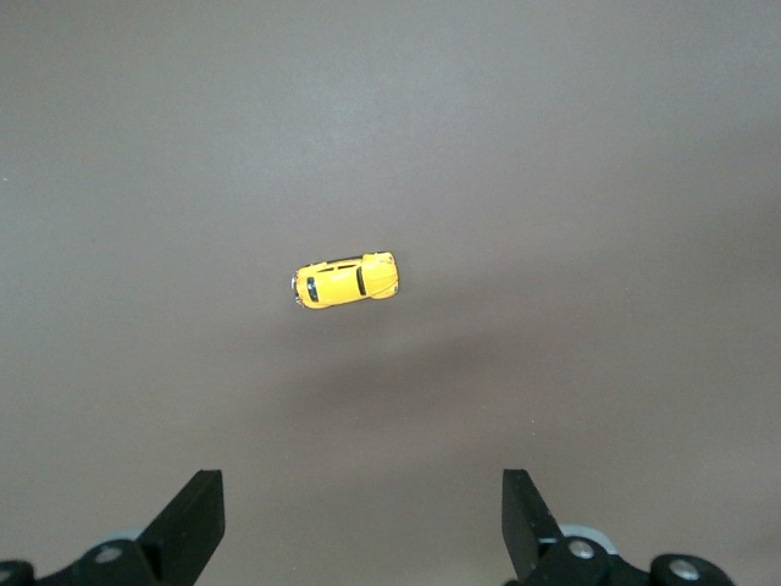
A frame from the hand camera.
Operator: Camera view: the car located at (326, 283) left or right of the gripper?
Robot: left
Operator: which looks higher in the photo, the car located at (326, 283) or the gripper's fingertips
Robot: the car located at (326, 283)
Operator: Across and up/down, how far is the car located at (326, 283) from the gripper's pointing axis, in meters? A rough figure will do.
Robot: 0.06 m left, 0.05 m up
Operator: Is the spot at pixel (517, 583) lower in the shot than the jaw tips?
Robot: yes
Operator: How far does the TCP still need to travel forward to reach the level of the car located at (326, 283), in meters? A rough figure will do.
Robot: around 0.31 m
